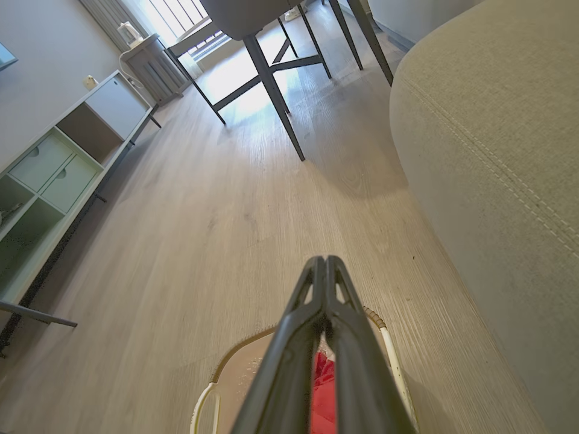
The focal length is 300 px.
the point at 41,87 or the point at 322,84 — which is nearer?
the point at 322,84

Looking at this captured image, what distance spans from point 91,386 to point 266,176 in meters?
0.845

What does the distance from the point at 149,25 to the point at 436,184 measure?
3.980m

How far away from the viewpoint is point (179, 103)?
3.208 meters

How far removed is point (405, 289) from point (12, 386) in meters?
1.478

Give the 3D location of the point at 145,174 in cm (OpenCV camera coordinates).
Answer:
(-94.1, -28.1, 207.6)

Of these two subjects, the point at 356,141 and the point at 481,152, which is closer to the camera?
the point at 481,152

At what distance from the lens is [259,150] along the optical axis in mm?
1364

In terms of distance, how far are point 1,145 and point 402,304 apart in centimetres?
245.3

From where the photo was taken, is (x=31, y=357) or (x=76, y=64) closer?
(x=31, y=357)

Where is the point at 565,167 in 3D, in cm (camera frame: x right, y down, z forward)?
(19.1, -3.4, 18.4)

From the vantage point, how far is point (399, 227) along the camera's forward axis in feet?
2.151

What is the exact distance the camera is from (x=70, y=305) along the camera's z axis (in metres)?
1.354

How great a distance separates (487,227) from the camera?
25.3cm

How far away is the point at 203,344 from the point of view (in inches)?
29.96

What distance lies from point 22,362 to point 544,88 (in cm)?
177.7

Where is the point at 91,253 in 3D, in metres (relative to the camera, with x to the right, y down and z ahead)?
(-1.006, 0.188, 1.633)

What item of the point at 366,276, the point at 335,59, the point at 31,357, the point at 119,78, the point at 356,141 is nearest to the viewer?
the point at 366,276

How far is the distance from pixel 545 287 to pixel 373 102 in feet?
3.382

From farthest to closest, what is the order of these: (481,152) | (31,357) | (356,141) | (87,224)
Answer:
(87,224) → (31,357) → (356,141) → (481,152)

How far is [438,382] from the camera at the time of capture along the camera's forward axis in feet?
1.405

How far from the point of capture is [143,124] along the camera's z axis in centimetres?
282.9

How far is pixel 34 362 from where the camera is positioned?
1.199 m
